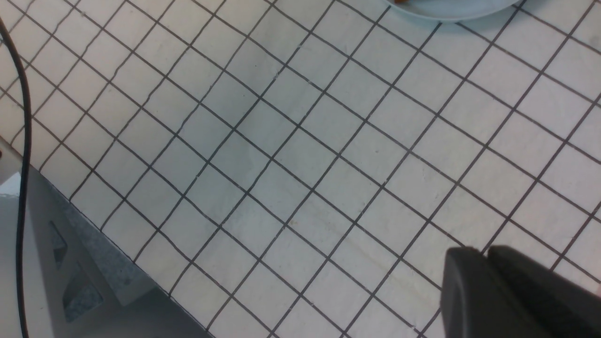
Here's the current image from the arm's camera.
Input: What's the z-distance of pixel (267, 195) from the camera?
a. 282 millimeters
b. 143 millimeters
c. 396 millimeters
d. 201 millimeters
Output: c
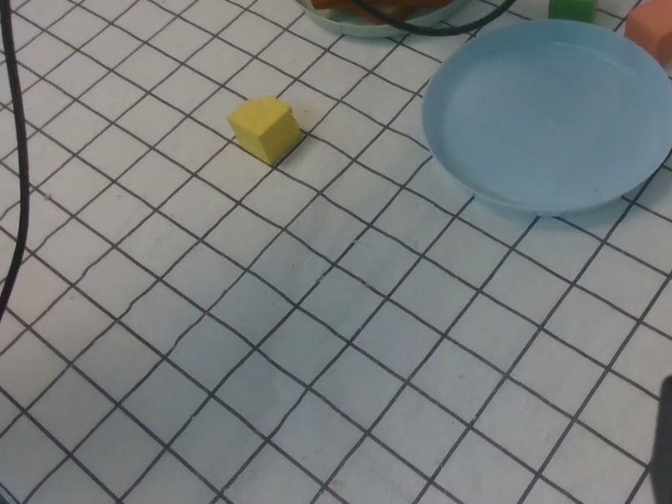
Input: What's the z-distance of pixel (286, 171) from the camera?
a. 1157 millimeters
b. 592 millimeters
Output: b
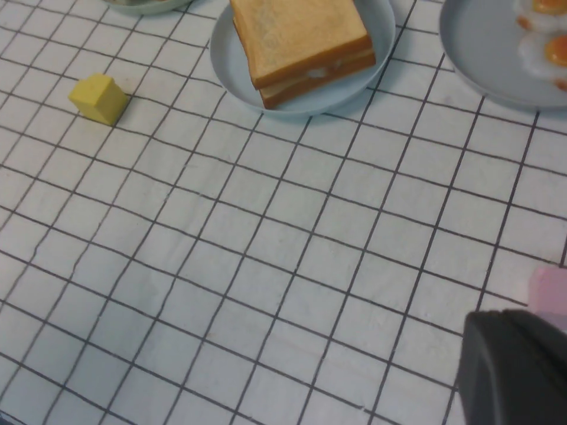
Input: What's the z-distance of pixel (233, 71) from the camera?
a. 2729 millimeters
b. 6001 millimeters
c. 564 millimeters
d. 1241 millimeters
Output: c
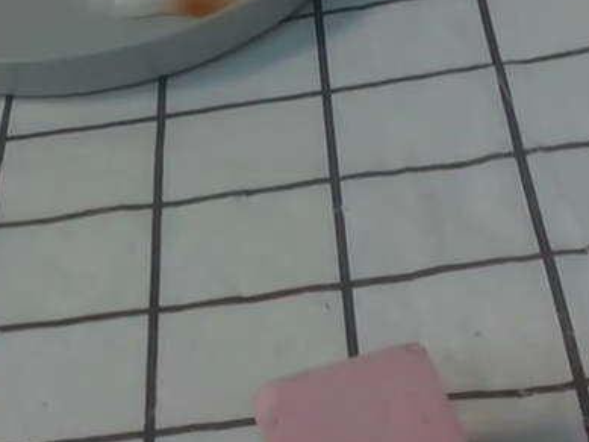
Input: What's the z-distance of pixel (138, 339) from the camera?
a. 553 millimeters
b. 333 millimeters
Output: b
